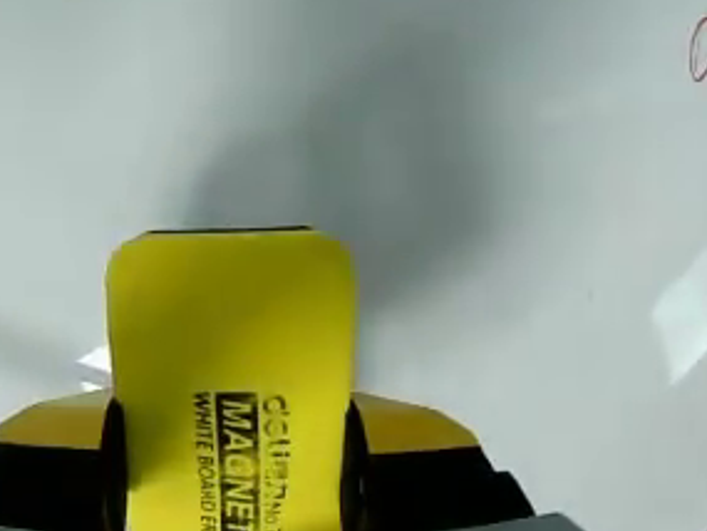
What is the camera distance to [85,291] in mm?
156

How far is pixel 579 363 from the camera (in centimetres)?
19.3

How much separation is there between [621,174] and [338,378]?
0.150 metres

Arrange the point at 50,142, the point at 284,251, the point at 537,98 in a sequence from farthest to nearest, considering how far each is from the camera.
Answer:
the point at 537,98, the point at 50,142, the point at 284,251

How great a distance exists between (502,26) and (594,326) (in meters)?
0.118

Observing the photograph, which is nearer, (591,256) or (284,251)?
(284,251)

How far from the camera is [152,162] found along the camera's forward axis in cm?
15.5

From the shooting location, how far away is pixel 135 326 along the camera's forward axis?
0.296 ft

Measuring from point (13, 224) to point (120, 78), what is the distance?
0.205 feet

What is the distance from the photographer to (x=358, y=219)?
0.169 meters

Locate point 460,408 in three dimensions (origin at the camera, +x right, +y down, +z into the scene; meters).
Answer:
(0.041, 0.053, 0.186)

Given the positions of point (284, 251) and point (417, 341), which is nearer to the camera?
point (284, 251)

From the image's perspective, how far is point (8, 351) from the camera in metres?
0.154

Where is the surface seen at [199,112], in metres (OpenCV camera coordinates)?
(-0.048, -0.048, 0.155)

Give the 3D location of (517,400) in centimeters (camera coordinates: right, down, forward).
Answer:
(6.4, 5.3, 19.0)

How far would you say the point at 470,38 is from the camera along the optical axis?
16.8 centimetres

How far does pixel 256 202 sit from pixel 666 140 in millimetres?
170

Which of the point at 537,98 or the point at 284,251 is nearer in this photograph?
the point at 284,251

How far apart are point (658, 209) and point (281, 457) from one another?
17.9 centimetres

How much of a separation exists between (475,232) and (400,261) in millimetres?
28

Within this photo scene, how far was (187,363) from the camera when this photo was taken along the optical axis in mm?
92

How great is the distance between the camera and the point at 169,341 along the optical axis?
0.300ft

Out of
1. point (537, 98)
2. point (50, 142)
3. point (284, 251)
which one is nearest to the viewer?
point (284, 251)
